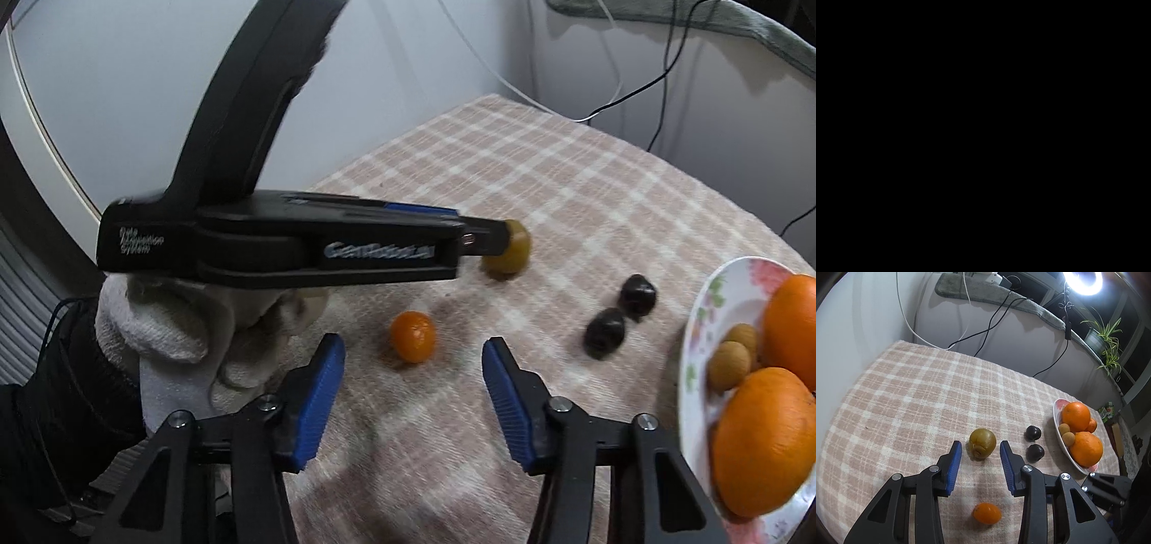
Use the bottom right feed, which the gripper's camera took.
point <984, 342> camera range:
15.2 in
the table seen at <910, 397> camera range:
6.4 in
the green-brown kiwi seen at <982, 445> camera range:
5.3 in
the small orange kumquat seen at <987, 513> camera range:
3.7 in
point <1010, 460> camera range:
3.4 in
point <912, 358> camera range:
8.3 in
